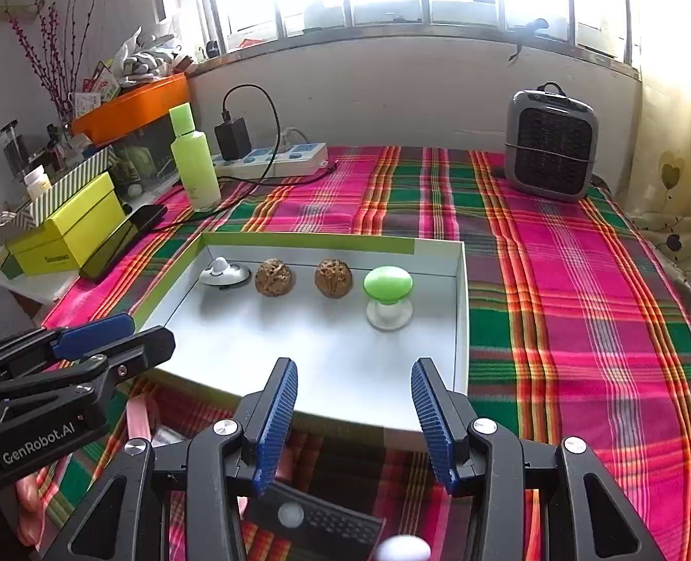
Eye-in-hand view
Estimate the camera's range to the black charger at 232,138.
roughly 44.6 cm
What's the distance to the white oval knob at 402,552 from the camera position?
roughly 9.7 cm
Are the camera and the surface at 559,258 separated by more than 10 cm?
yes
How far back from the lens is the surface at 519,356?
roughly 18.4 cm
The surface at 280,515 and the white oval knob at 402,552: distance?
roughly 5.9 cm
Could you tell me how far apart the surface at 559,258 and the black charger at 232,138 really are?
roughly 47.9 cm
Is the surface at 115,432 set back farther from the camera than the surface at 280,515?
yes
